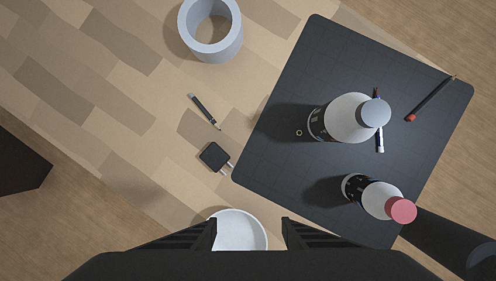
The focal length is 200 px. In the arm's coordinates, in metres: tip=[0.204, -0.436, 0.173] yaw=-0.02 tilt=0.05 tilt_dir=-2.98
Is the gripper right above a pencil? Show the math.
Pencil: at (204, 110)
Where the gripper would land: (254, 177)
Error right in the picture ~ -0.090 m
Error up in the picture ~ 0.123 m
Picture right, in the arm's axes = (cos(yaw), sin(yaw)) = (cos(-0.02), sin(-0.02)) = (1.000, -0.020)
Picture up, in the arm's axes = (-sin(yaw), cos(yaw)) = (0.020, 1.000)
Move = error right * picture right + error up * picture up = -0.090 * (1.000, -0.020) + 0.123 * (0.020, 1.000) = (-0.088, 0.125) m
New position = tip + move = (0.204, -0.436) + (-0.088, 0.125) = (0.116, -0.311) m
Length of the move = sqrt((-0.088)**2 + 0.125**2) = 0.153 m
Lined up (within 0.02 m)? 0.153 >= 0.02, so no
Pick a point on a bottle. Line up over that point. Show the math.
Bottle: at (348, 119)
Where the gripper would land: (254, 177)
Error right in the picture ~ 0.111 m
Error up in the picture ~ 0.093 m
Picture right, in the arm's axes = (cos(yaw), sin(yaw)) = (cos(-0.02), sin(-0.02)) = (1.000, -0.020)
Picture up, in the arm's axes = (-sin(yaw), cos(yaw)) = (0.020, 1.000)
Move = error right * picture right + error up * picture up = 0.111 * (1.000, -0.020) + 0.093 * (0.020, 1.000) = (0.113, 0.091) m
New position = tip + move = (0.204, -0.436) + (0.113, 0.091) = (0.317, -0.345) m
Length of the move = sqrt(0.113**2 + 0.091**2) = 0.145 m
Already lined up (within 0.02 m)? 0.145 >= 0.02, so no
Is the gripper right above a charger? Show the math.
Charger: at (215, 157)
Where the gripper would land: (254, 177)
Error right in the picture ~ -0.069 m
Error up in the picture ~ 0.038 m
Picture right, in the arm's axes = (cos(yaw), sin(yaw)) = (cos(-0.02), sin(-0.02)) = (1.000, -0.020)
Picture up, in the arm's axes = (-sin(yaw), cos(yaw)) = (0.020, 1.000)
Move = error right * picture right + error up * picture up = -0.069 * (1.000, -0.020) + 0.038 * (0.020, 1.000) = (-0.068, 0.039) m
New position = tip + move = (0.204, -0.436) + (-0.068, 0.039) = (0.136, -0.397) m
Length of the move = sqrt((-0.068)**2 + 0.039**2) = 0.078 m
Lined up (within 0.02 m)? 0.078 >= 0.02, so no
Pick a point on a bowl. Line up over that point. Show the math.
Bowl: at (238, 232)
Where the gripper would land: (254, 177)
Error right in the picture ~ -0.030 m
Error up in the picture ~ -0.100 m
Picture right, in the arm's axes = (cos(yaw), sin(yaw)) = (cos(-0.02), sin(-0.02)) = (1.000, -0.020)
Picture up, in the arm's axes = (-sin(yaw), cos(yaw)) = (0.020, 1.000)
Move = error right * picture right + error up * picture up = -0.030 * (1.000, -0.020) + (-0.100) * (0.020, 1.000) = (-0.032, -0.099) m
New position = tip + move = (0.204, -0.436) + (-0.032, -0.099) = (0.172, -0.535) m
Length of the move = sqrt((-0.032)**2 + (-0.099)**2) = 0.104 m
Already lined up (within 0.02 m)? 0.104 >= 0.02, so no
